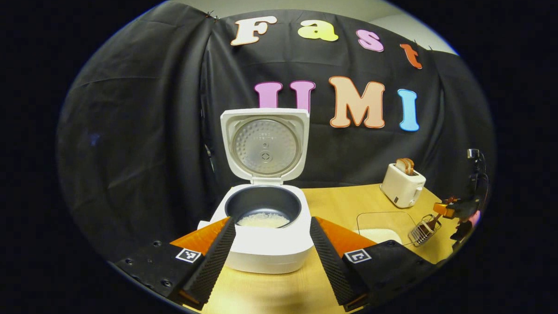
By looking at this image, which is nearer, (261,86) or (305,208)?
(305,208)

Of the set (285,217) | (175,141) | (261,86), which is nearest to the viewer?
(285,217)

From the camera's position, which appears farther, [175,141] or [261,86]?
[261,86]

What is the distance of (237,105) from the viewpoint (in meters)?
0.687

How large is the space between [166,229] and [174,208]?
123 millimetres

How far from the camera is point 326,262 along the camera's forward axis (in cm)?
7.7

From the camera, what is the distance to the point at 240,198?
0.395m

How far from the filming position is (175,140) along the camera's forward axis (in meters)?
0.539

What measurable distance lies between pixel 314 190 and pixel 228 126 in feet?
1.709

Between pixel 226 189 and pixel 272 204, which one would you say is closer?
pixel 272 204

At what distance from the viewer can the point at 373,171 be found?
0.730 meters

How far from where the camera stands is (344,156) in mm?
732

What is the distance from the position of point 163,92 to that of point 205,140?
0.363m

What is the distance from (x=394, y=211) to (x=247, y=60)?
1.067 meters

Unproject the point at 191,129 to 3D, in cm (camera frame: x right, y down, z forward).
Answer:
(-41.0, -14.8, 60.0)

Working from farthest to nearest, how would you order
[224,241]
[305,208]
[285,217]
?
1. [285,217]
2. [305,208]
3. [224,241]

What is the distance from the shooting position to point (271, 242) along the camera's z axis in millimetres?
216

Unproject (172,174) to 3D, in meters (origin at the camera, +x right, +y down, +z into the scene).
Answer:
(-0.470, 0.090, 0.534)

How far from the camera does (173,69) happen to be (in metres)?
0.420

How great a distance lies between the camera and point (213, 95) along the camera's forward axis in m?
0.623

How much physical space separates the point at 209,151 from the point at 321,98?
2.111 feet

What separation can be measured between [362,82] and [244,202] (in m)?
0.804

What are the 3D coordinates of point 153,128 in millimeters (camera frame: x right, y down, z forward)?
(-469, -123, 402)
